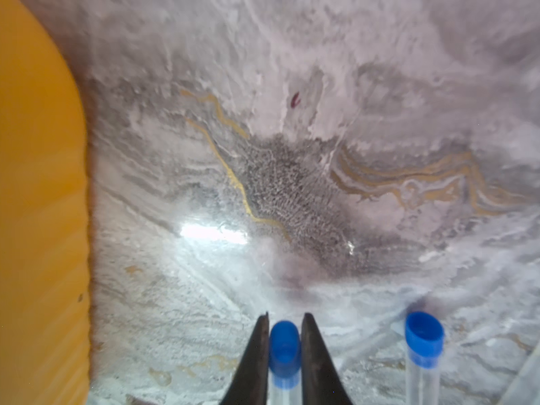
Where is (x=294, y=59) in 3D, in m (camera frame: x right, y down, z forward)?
(0.008, -0.045, 0.076)

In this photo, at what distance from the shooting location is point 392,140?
8.1 centimetres

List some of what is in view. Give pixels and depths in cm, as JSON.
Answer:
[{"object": "yellow tub", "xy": [21, 210], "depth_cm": 6.8}]

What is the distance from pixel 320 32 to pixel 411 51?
31 millimetres

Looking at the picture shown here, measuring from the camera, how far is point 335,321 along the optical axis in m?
0.116

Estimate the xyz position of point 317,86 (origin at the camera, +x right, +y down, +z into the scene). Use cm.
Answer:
(1.7, -3.8, 7.8)

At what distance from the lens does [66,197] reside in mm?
86

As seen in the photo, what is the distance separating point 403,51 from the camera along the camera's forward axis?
7.1 centimetres

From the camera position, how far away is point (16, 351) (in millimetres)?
78

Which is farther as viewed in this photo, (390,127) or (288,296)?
(288,296)

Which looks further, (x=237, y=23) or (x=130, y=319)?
(x=130, y=319)

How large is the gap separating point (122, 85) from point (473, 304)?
17.4 cm

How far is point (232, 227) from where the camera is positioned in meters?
0.102

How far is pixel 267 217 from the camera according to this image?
9.9 cm

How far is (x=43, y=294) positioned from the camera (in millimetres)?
85

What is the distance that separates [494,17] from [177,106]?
0.352 ft

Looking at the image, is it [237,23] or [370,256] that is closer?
[237,23]

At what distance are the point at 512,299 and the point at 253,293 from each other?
12.2 centimetres
